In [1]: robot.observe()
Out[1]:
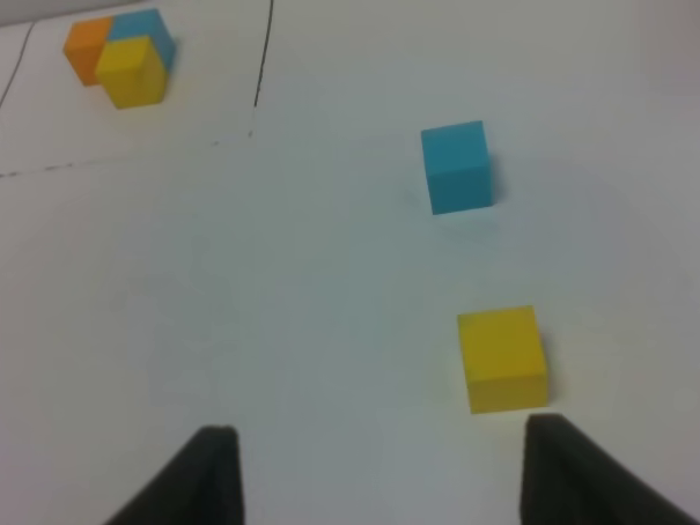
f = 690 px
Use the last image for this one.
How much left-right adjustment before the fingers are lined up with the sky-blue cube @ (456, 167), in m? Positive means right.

0.064

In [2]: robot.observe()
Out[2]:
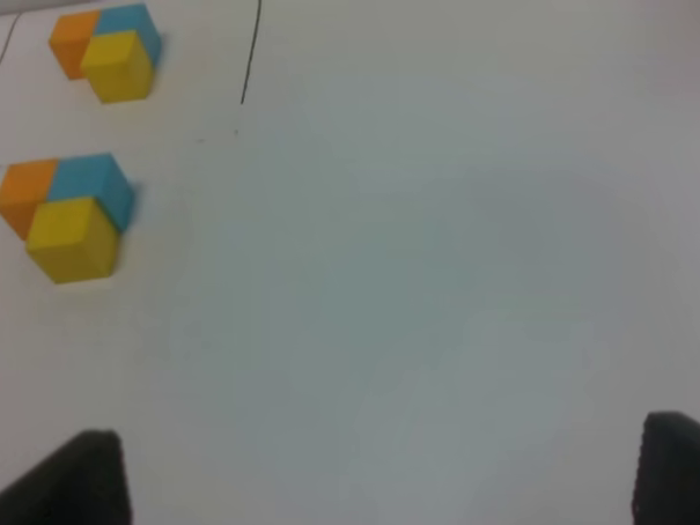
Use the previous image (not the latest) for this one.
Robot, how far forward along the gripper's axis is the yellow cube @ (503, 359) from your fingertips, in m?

0.213

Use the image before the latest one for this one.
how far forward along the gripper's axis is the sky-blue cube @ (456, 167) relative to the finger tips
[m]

0.326

